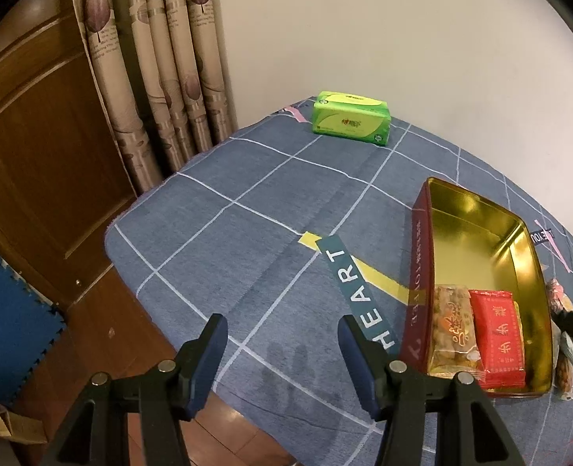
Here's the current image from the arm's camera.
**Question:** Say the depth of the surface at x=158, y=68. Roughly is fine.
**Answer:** Looking through the camera, the surface at x=158, y=68 is about 51cm away.

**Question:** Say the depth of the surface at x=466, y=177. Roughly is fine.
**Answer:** Looking through the camera, the surface at x=466, y=177 is about 34cm away.

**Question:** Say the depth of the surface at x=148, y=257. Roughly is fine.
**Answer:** Looking through the camera, the surface at x=148, y=257 is about 24cm away.

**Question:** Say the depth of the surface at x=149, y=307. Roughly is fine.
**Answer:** Looking through the camera, the surface at x=149, y=307 is about 20cm away.

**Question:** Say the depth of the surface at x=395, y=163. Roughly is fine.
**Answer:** Looking through the camera, the surface at x=395, y=163 is about 35cm away.

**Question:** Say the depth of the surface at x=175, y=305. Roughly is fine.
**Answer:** Looking through the camera, the surface at x=175, y=305 is about 20cm away.

